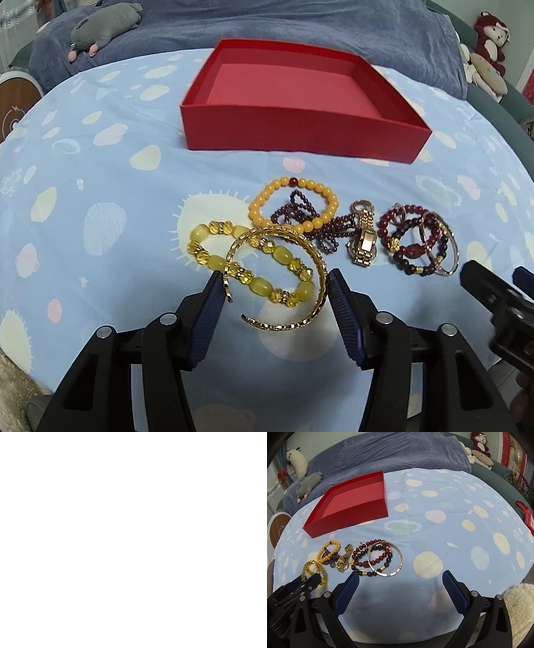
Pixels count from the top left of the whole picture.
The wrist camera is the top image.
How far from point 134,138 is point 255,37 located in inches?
29.93

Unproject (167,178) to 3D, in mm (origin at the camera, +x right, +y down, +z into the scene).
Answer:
(-84, -31, 182)

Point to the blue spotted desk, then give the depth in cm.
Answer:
(86, 165), 18.6 cm

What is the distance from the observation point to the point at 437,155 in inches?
9.56

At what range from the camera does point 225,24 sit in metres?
0.705

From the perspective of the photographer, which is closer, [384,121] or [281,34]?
[384,121]

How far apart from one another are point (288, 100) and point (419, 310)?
268 mm

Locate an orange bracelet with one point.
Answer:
[259,202]

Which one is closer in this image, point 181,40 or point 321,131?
point 321,131

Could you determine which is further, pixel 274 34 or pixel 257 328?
pixel 274 34

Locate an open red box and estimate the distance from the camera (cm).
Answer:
(297,131), 18.8 cm

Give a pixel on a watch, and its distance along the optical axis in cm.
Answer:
(365, 239), 15.0 cm

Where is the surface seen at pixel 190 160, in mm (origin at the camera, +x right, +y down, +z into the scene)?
(-68, -49, 194)

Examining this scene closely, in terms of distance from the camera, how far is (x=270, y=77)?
0.305m

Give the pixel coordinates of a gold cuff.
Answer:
(314, 265)

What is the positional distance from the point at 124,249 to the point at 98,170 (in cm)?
10.1

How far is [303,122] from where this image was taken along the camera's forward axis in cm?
18.0

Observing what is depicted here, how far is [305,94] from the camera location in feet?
0.926

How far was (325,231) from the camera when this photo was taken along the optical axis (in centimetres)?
15.9

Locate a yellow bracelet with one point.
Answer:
(214, 258)

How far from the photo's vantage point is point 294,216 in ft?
0.549

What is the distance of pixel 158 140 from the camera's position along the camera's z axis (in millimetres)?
207

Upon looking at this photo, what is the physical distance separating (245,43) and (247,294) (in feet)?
1.205
